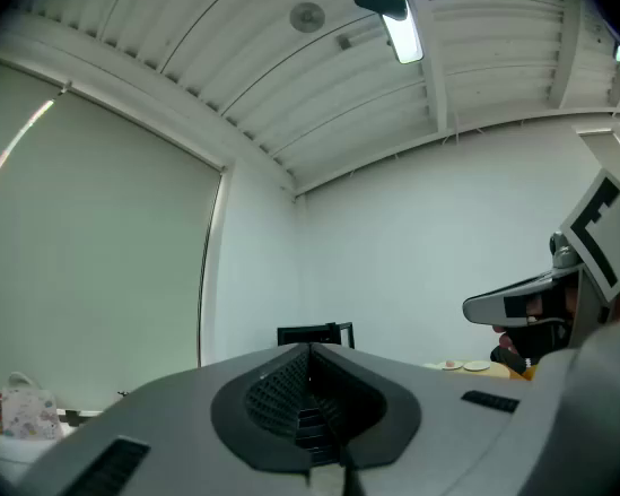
The spot at x=385, y=158 — depth in feet? Round it. Answer in JSON.
Answer: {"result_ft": 7}
Is the camera more than 6.1 ft away from the fridge at pixel x=315, y=333? Answer in JSON.
Answer: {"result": false}
Looking at this photo, is the spot at x=210, y=281 farther from the camera than the spot at x=403, y=290? Answer in JSON.
Answer: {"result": false}
depth from camera for the spot at x=337, y=324
In feet, please. Round it. Answer in JSON.
Answer: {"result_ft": 4}
Looking at this photo, what's the depth of the spot at x=349, y=334 in feet? Round it. Answer in JSON.
Answer: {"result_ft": 4}
Tell me the distance from the viewpoint to the spot at x=386, y=246. In feet, please. Round it. Answer in JSON.
Answer: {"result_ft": 6}
